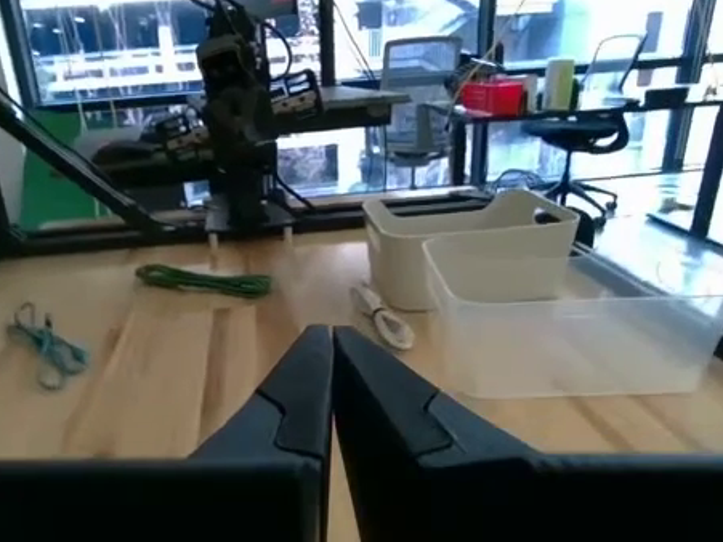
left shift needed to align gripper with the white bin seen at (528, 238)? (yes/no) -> No
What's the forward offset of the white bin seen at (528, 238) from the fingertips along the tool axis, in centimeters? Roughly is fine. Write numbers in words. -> Thirty-seven centimetres
